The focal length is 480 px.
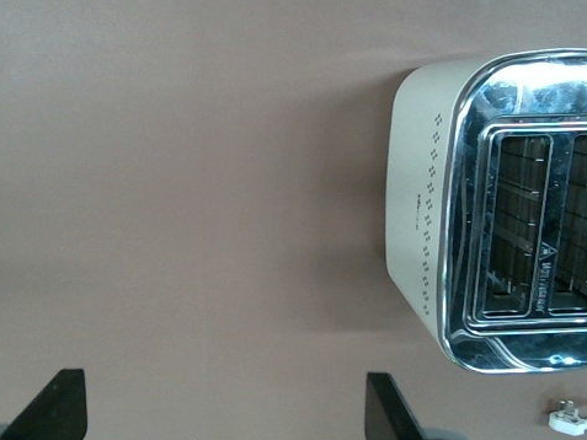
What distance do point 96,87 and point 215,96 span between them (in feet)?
0.403

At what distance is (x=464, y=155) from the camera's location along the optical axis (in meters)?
0.343

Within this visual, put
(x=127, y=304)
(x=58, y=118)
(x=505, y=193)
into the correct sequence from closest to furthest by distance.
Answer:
(x=505, y=193)
(x=58, y=118)
(x=127, y=304)

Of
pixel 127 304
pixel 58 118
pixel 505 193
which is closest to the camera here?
pixel 505 193

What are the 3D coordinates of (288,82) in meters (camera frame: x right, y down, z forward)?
(-0.006, -0.142, 0.489)

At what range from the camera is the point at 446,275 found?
372 mm

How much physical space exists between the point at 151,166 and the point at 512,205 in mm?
345

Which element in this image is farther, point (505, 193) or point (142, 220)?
point (142, 220)

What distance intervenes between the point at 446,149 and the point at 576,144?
0.327 ft

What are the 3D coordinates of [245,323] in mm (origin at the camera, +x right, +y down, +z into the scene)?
(-57, 121, 557)

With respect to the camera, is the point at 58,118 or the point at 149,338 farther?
the point at 149,338

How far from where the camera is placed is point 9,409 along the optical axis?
56.2 cm

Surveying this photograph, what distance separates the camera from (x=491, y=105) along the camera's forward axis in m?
0.334

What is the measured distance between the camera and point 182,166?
0.502 m

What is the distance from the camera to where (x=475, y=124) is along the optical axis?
0.337 metres

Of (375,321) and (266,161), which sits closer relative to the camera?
(266,161)

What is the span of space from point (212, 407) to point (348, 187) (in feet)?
1.039

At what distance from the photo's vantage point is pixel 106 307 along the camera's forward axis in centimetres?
53.7

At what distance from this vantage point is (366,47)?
0.487 m

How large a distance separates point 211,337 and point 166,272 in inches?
3.75

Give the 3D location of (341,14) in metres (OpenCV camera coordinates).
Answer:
(0.048, -0.207, 0.476)

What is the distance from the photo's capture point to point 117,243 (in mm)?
518
